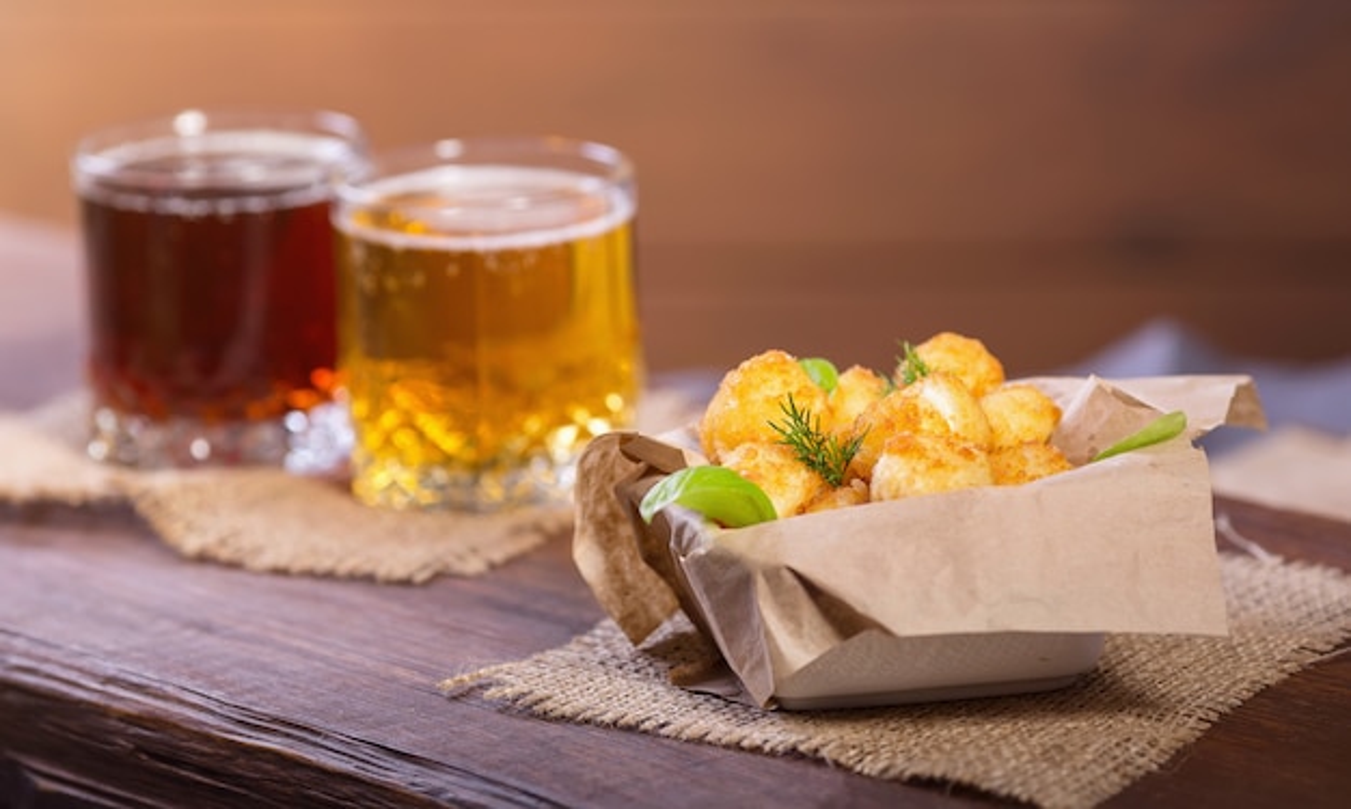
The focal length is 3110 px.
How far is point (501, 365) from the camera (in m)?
0.877
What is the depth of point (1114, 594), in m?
0.680
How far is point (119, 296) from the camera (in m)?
0.930
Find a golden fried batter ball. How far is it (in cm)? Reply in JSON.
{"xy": [920, 417], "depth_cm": 71.5}
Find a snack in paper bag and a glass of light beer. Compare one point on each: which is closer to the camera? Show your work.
Snack in paper bag: pixel (918, 523), depth ≈ 68.6 cm
Glass of light beer: pixel (484, 318), depth ≈ 87.4 cm
Comparison: 68.6 < 87.4
Answer: snack in paper bag
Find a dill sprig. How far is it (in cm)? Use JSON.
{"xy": [816, 443], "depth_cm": 72.2}
